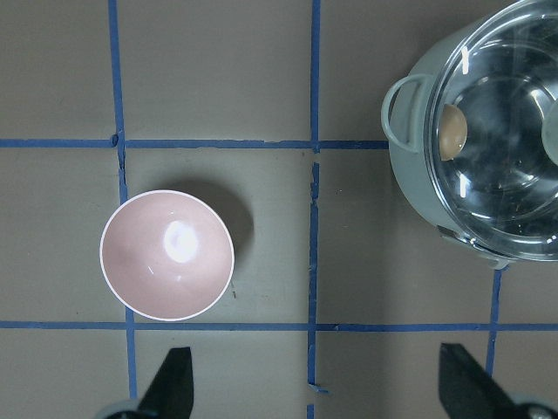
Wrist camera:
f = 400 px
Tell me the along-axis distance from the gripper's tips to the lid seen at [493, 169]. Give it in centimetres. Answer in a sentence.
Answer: I'd say 31.9 centimetres.
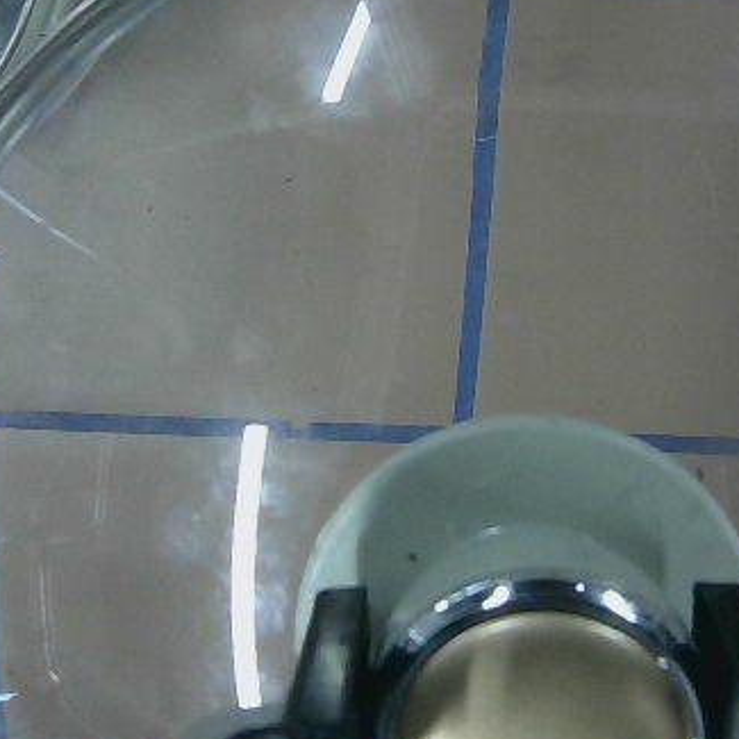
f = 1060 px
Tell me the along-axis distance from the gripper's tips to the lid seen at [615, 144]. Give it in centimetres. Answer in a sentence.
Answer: I'd say 35.4 centimetres.
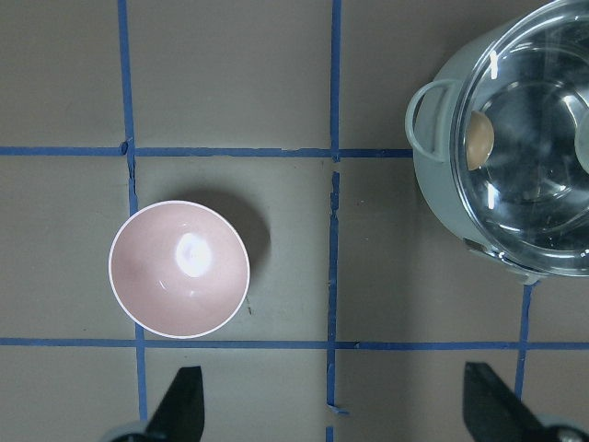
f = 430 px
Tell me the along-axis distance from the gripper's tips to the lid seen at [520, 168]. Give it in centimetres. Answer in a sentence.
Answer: I'd say 32.0 centimetres.
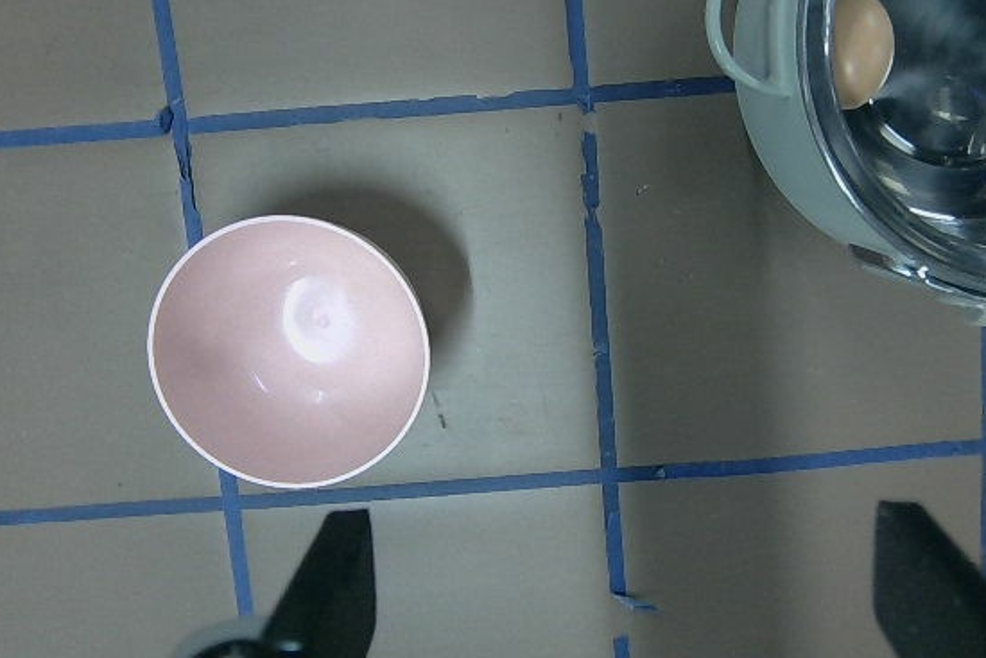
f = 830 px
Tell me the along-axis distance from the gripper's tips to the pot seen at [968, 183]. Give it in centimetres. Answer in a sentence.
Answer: I'd say 30.4 centimetres.
